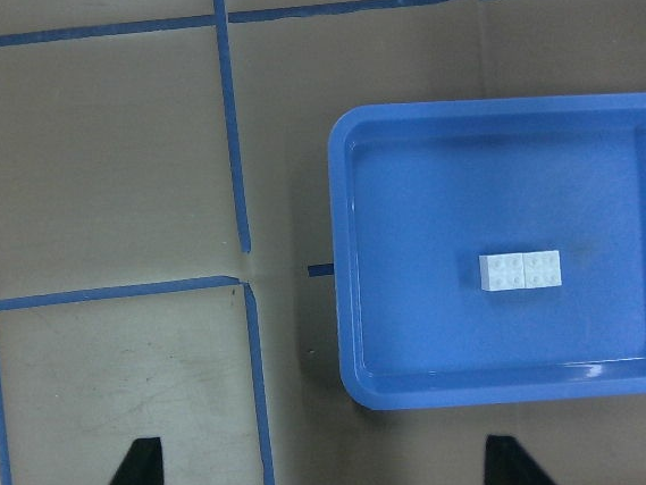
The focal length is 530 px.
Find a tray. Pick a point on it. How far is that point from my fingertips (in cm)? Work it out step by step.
Where the fingertips would meet: at (326, 441), depth ~ 16.0 cm
Tray: at (443, 183), depth ~ 48.9 cm
Ahead = object depth - fingertip depth = 48.9 - 16.0 = 32.9 cm
Right of the fingertips ~ 13.3 cm
Down from the fingertips ~ -12.1 cm
Distance = sqrt(ahead**2 + right**2 + down**2) = sqrt(32.9**2 + 13.3**2 + (-12.1)**2) = 37.5 cm
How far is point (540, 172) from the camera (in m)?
0.490
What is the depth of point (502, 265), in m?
0.469
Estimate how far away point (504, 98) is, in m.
0.491
